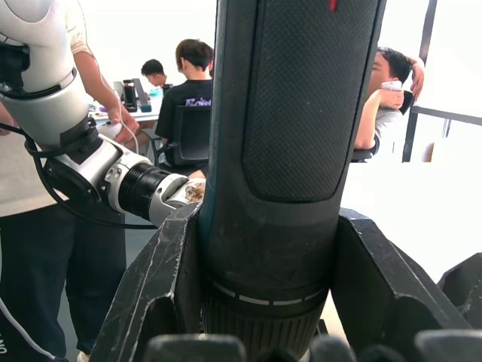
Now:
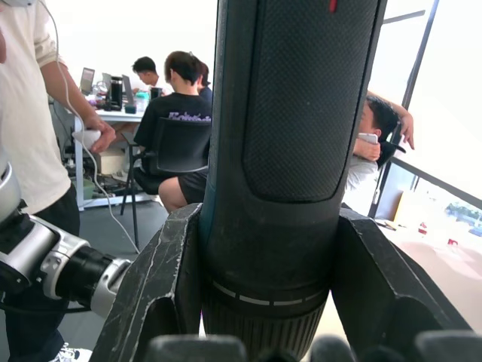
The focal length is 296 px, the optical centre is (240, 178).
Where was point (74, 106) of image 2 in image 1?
[100, 95]
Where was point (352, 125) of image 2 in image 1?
on the gripper
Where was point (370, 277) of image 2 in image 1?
on the gripper
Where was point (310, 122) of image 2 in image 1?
on the gripper
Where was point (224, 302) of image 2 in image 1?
on the gripper
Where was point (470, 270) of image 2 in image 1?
out of view
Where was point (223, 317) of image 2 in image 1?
on the gripper
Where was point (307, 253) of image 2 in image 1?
on the gripper
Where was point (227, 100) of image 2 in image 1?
on the gripper
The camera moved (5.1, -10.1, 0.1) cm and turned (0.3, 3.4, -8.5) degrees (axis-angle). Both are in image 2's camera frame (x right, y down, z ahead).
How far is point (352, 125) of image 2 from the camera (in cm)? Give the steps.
In image 1: it moves with the camera, so can't triangulate
Depth by eye: about 6.5 cm
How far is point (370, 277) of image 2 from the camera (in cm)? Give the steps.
In image 1: it moves with the camera, so can't triangulate
Depth by eye: about 6.4 cm
